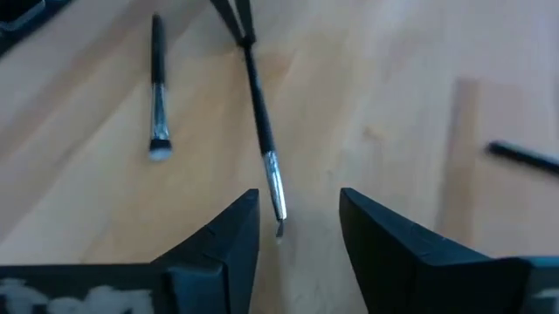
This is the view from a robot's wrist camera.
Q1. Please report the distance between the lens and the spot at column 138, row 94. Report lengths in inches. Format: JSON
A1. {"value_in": 6.8}

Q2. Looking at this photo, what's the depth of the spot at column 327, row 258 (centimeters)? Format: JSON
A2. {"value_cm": 10.8}

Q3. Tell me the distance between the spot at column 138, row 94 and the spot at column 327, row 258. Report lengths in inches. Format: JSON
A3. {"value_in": 5.7}

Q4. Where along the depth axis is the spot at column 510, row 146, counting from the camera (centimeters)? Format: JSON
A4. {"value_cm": 12.0}

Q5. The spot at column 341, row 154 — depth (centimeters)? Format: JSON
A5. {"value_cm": 13.1}

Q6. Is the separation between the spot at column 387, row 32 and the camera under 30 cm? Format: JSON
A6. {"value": true}

